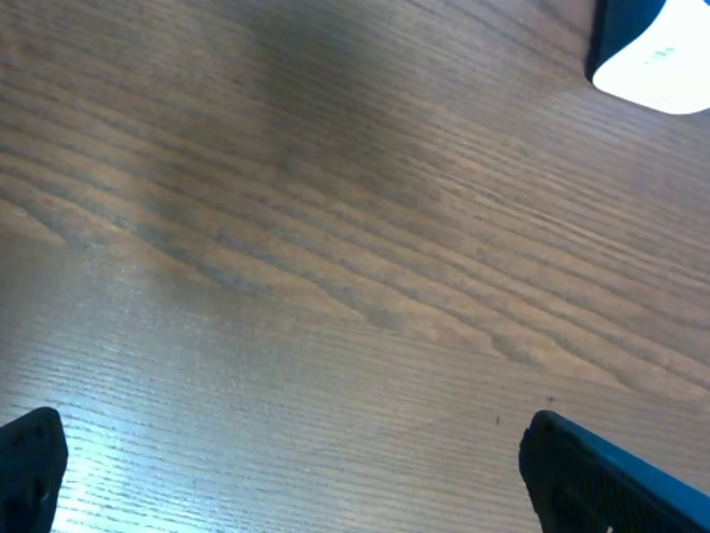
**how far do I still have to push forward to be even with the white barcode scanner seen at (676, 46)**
0.227 metres

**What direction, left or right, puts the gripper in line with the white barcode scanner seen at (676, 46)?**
right

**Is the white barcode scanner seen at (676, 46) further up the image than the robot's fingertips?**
yes

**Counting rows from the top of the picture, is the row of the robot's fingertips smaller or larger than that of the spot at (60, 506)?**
smaller

